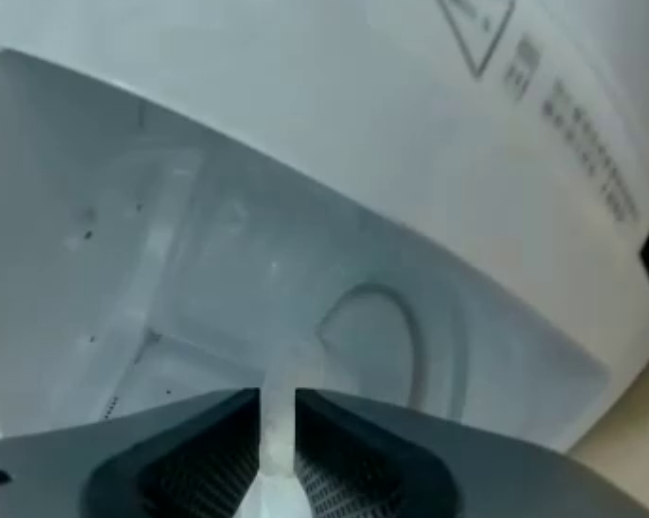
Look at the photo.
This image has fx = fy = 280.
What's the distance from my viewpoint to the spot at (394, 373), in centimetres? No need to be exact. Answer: 18 centimeters.
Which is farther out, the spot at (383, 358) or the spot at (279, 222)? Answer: The spot at (279, 222).
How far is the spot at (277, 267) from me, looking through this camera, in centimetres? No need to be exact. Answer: 32 centimeters.
